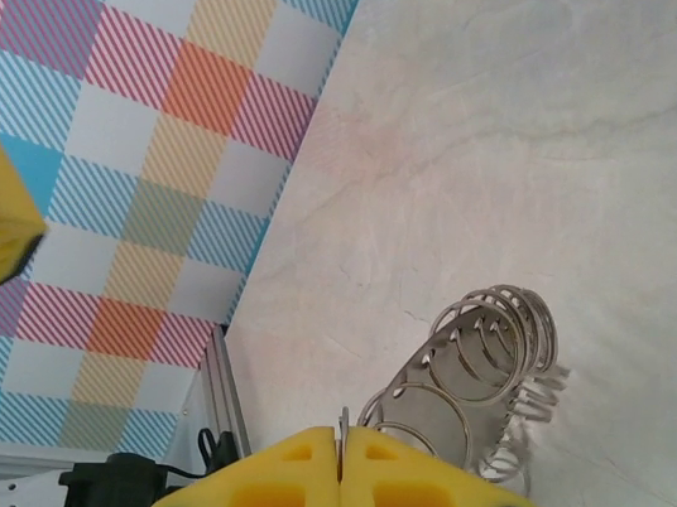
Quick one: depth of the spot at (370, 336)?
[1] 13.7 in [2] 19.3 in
[1]
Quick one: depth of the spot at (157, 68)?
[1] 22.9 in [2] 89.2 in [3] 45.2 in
[1]
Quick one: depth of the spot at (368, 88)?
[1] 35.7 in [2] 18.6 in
[2]
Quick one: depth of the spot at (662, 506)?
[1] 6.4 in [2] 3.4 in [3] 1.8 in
[1]
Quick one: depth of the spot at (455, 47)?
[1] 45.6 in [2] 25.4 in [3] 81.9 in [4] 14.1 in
[4]
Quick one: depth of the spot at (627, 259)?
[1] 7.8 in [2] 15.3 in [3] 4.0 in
[1]
